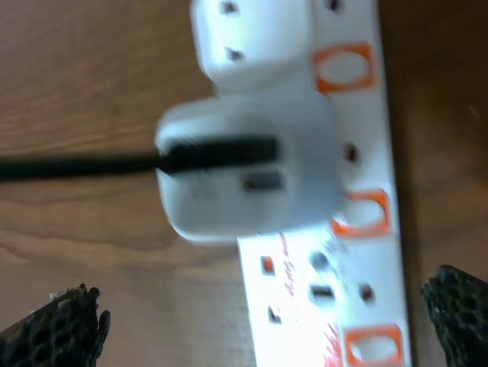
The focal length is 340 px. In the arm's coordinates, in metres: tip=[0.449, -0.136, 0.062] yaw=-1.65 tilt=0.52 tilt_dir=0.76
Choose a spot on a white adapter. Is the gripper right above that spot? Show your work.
White adapter: pixel (227, 204)
Spot straight below the gripper: (297, 257)
Error right in the picture ≈ -0.015 m
Error up in the picture ≈ 0.026 m
Picture right, in the arm's axes = (cos(yaw), sin(yaw)) = (cos(-1.65), sin(-1.65)) = (-0.079, -0.997)
Picture up, in the arm's axes = (-sin(yaw), cos(yaw)) = (0.997, -0.079)
Move = error right * picture right + error up * picture up = -0.015 * (-0.079, -0.997) + 0.026 * (0.997, -0.079) = (0.027, 0.013) m
New position = tip + move = (0.449, -0.136) + (0.027, 0.013) = (0.476, -0.123) m
Length of the move = sqrt(0.027^2 + 0.013^2) = 0.030 m
Lined up (within 0.02 m)? 0.030 >= 0.02, so no
